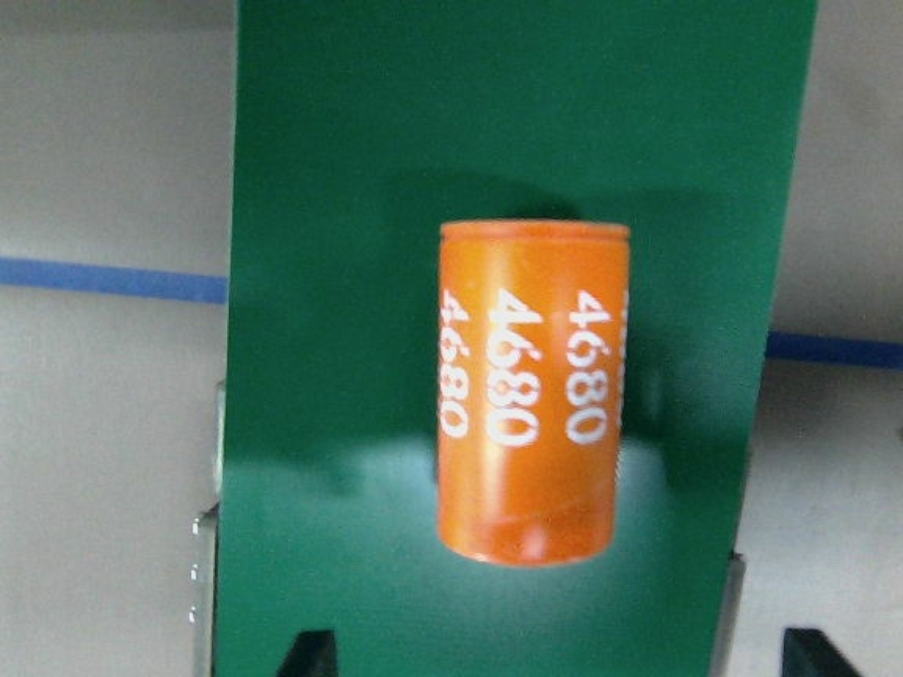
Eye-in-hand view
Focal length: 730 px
What left-right shift would put the TCP in line with the orange cylinder at (530, 289)? 7 mm left.
Estimate how much forward motion is left before the fingertips draw level with the orange cylinder at (530, 289). 7 mm.
need the TCP aimed at the orange cylinder at (530, 289), camera frame up or down? Up.
